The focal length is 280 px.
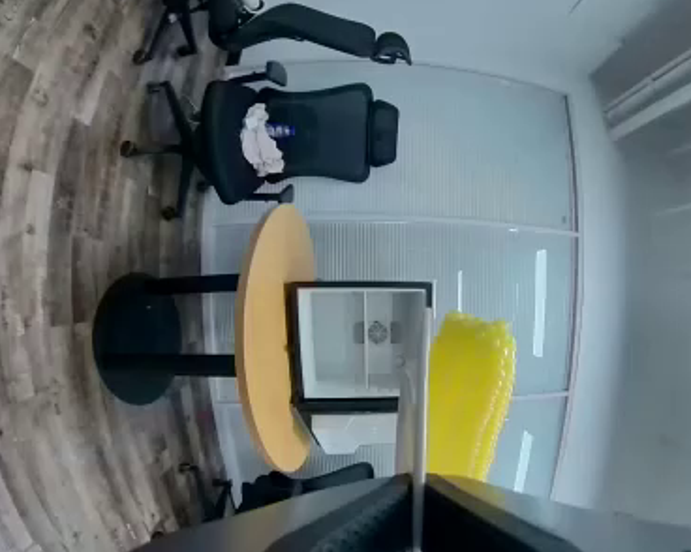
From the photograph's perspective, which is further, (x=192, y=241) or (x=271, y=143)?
(x=192, y=241)

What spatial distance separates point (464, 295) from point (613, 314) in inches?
43.45

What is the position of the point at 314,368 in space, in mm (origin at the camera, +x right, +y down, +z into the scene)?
(-128, 353, 1067)

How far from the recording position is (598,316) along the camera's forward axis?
1355mm

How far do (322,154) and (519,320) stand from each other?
1414 millimetres

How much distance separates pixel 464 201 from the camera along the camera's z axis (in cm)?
152.2

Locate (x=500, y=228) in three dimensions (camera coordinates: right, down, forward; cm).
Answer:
(86.9, -30.9, 148.8)

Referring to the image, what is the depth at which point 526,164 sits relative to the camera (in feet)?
4.955

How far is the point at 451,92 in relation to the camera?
1.597 m

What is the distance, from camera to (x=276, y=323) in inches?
31.94

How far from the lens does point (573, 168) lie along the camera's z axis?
147.2cm

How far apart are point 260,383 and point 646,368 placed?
2.495m

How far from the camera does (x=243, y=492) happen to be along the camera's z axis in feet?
3.410

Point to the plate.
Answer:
(412, 429)

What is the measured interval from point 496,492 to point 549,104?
91.76 inches

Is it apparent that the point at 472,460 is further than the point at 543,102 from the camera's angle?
No

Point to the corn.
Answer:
[470,398]

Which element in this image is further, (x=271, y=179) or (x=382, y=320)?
(x=271, y=179)

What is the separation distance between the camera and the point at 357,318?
1070 millimetres
